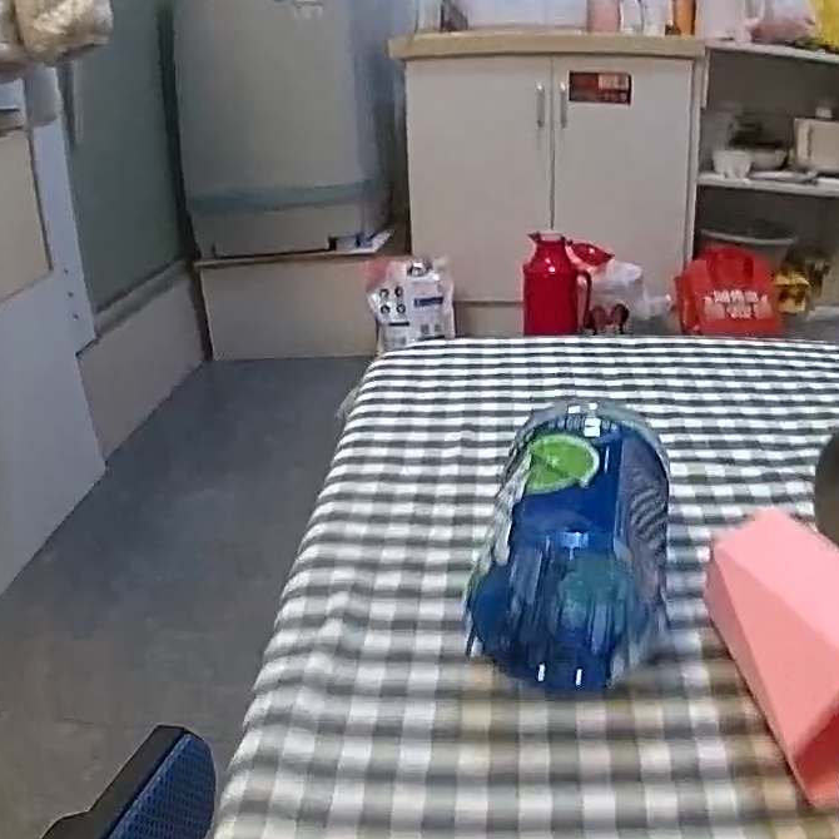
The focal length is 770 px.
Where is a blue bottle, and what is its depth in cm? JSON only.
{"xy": [565, 600], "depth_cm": 24.7}
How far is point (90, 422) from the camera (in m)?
1.356
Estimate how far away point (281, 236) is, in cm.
174.8
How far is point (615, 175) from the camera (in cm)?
171.9
